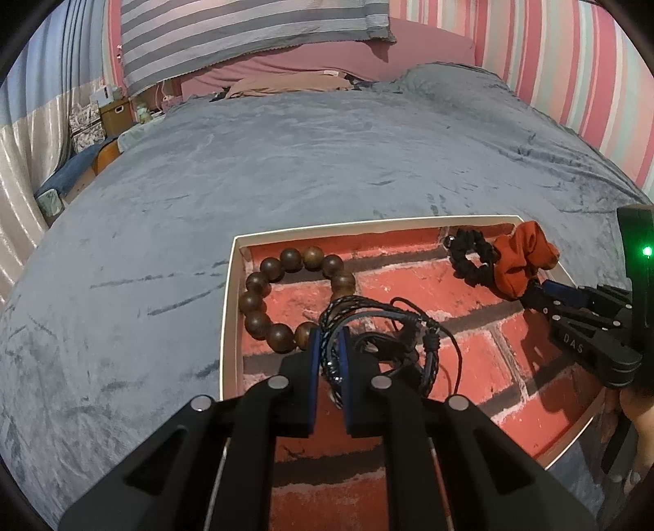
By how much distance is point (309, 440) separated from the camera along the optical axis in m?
0.13

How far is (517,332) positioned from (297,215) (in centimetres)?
26.7

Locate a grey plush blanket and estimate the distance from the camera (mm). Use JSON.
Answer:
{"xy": [285, 163], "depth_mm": 390}

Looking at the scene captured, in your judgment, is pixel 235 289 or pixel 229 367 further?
pixel 235 289

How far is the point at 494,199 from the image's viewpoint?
0.34 m

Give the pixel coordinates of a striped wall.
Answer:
(572, 73)

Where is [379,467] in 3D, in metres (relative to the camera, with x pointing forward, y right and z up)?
(0.116, 0.032, -0.122)

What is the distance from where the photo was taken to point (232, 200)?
31.4cm

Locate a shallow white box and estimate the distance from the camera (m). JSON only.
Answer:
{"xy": [228, 294], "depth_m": 0.166}

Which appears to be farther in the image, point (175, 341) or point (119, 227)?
point (119, 227)

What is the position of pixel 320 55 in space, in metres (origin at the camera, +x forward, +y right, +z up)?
(1.123, -0.043, 1.290)

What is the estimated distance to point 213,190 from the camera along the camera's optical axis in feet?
1.10

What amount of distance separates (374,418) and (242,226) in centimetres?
25.7

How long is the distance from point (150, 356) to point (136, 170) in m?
0.51

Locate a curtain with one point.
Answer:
(24, 134)

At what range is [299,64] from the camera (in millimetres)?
1150

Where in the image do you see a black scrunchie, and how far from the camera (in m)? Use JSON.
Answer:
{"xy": [470, 257], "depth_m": 0.238}

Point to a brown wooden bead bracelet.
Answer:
(262,285)

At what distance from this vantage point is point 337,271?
0.21 meters

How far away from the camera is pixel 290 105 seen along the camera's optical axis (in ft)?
2.47

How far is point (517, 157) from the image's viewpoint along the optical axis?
1.567 ft

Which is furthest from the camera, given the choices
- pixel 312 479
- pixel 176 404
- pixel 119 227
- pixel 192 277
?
pixel 119 227

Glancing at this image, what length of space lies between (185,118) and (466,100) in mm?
1093
